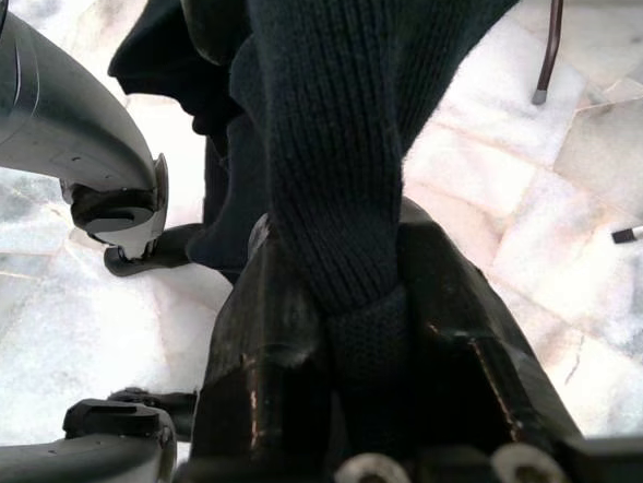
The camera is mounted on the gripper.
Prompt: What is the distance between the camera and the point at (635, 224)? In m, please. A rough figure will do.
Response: Around 0.89 m.

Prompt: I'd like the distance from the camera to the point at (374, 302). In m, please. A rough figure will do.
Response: Roughly 0.06 m.

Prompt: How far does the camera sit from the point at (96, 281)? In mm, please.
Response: 760 mm.

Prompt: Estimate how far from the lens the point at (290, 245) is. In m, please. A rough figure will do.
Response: Estimated at 0.06 m.

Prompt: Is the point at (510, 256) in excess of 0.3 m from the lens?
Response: Yes

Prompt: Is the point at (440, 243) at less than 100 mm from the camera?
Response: Yes

